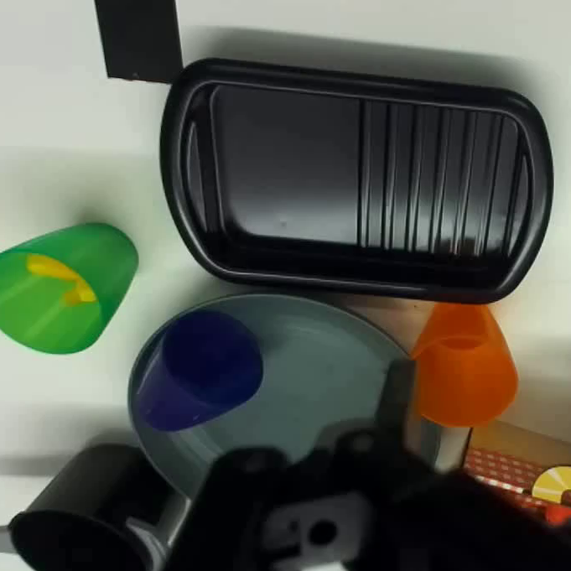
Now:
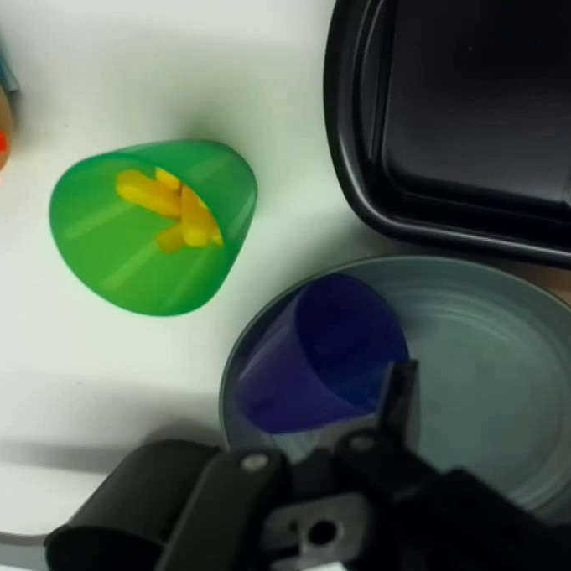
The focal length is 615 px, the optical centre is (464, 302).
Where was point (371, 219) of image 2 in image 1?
[214, 270]
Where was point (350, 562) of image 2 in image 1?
on the gripper
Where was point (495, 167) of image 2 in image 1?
[304, 224]
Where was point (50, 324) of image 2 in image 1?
[0, 364]
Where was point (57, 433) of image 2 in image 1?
[17, 448]
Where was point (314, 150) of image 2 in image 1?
[174, 223]
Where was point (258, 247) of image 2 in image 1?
[146, 294]
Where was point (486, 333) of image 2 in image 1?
[324, 343]
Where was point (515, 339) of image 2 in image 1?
[346, 345]
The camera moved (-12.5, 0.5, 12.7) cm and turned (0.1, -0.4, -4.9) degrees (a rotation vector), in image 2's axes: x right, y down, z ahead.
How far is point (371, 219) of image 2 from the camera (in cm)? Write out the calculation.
In image 1: (214, 270)
Lens distortion: small
Corrected for the turn = (214, 270) rotated by (-0.1, 0.4, 4.9) degrees = (223, 250)
Shift in x = 223 - 371 = -148 px
Pixels from centre = 223 - 464 = -241 px
Depth = (focal length * move right - pixels from centre * move ahead) / shift = (615 * (-12.5) - (-241) * 12.7) / (-148) = (-7687.5 - (-3060.7)) / (-148) = -4626.8 / (-148) = 31.3 cm
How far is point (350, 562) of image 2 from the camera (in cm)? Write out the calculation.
In image 1: it moves with the camera, so can't triangulate
Estimated depth ≈ 11.5 cm
